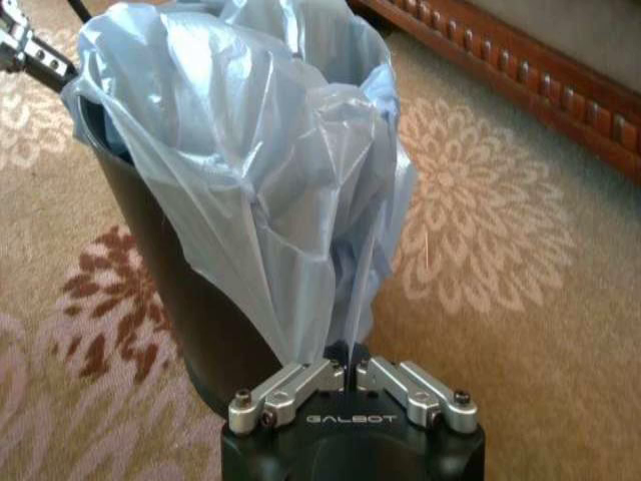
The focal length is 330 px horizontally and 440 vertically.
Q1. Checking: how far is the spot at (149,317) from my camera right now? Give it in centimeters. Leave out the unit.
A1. 41.2

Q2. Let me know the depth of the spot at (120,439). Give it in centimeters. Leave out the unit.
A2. 33.8

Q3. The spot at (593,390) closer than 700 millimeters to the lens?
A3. yes

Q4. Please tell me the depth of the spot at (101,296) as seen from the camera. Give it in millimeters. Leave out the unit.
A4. 421

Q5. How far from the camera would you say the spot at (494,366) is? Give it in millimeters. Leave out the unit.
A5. 419

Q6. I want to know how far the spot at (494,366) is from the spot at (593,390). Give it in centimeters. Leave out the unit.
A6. 12.3

